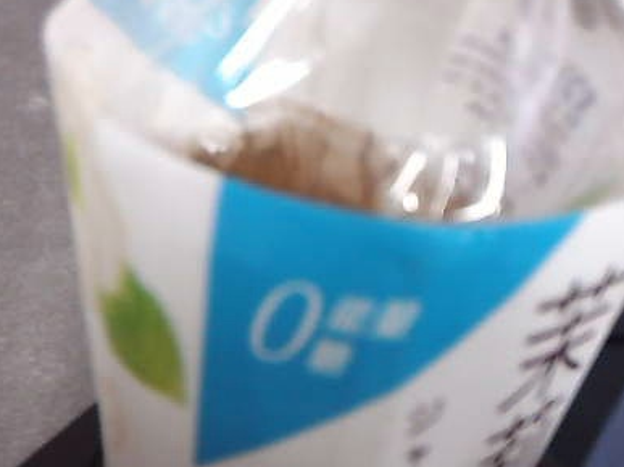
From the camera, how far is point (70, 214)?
12.48 inches

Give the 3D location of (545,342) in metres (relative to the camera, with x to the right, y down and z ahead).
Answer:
(0.019, 0.009, 0.060)

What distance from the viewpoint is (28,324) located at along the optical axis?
0.912 ft

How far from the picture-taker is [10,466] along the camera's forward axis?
24.2 cm

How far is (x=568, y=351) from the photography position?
0.208 ft

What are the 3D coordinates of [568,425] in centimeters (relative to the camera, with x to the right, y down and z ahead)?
(9.7, 7.3, 28.5)

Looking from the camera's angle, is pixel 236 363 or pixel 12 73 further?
pixel 12 73

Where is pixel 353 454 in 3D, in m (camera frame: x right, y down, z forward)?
(0.003, 0.019, 0.062)

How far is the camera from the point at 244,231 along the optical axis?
0.05 m

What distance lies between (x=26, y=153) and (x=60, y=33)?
0.254 ft

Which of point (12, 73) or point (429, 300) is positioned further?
point (12, 73)

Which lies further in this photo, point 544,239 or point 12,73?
point 12,73

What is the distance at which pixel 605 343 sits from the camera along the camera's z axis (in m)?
0.32

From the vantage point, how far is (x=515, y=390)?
62 millimetres

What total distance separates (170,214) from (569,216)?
29 mm

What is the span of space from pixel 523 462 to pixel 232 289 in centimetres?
3.7

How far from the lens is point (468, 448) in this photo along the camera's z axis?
0.07 m

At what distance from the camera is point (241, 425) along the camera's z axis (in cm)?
6.3
